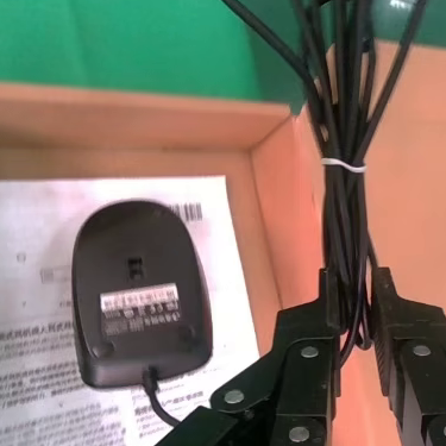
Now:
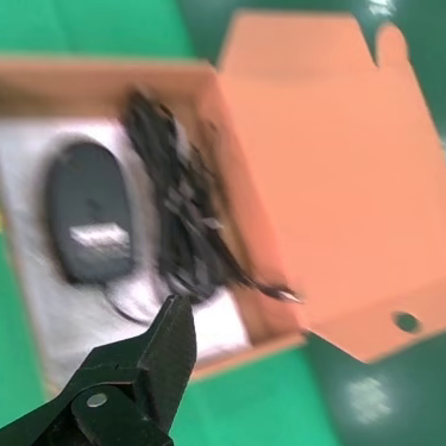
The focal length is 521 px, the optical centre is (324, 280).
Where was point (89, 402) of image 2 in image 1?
on the gripper
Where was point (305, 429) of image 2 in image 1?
out of view
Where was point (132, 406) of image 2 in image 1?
on the gripper
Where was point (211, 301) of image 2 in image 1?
out of view
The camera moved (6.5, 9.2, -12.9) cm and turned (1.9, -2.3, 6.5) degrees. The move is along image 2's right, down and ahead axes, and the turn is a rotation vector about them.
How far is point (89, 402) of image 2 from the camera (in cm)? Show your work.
In image 1: it moves with the camera, so can't triangulate
Depth: about 9.8 cm
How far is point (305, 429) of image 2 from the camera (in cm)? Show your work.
In image 1: out of view, so can't triangulate
Depth: about 43.3 cm
